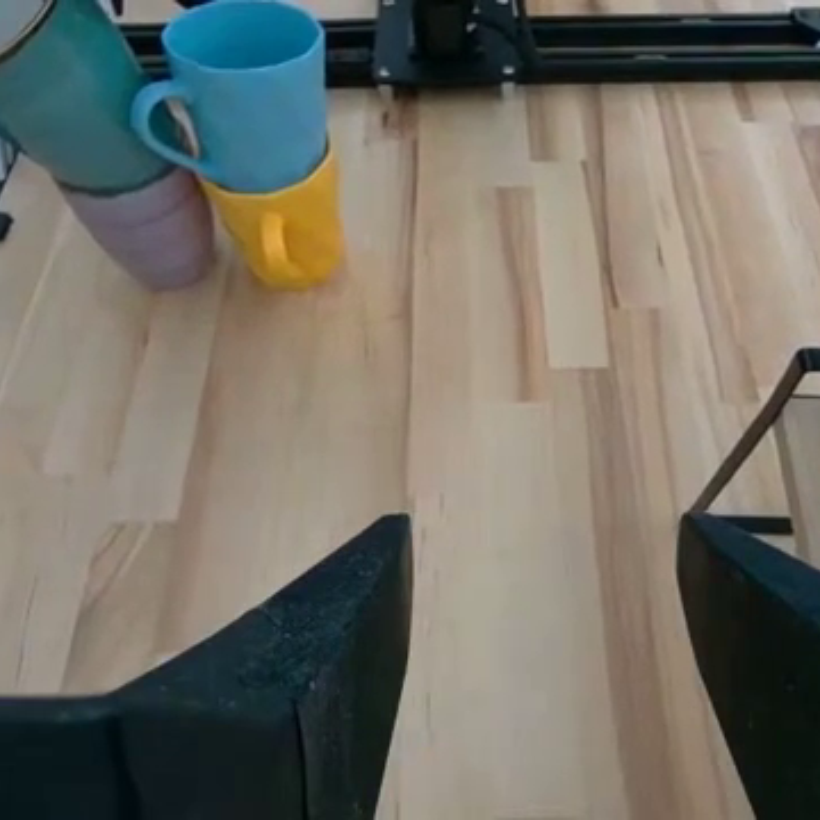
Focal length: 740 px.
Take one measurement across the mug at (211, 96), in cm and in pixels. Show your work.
Actual span ≈ 10.4 cm
Endpoints: (135, 96), (326, 96)
Apparent span = 326 − 135 = 191 px
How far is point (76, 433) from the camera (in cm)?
47.6
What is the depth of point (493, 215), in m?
0.58
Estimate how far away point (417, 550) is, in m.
0.44
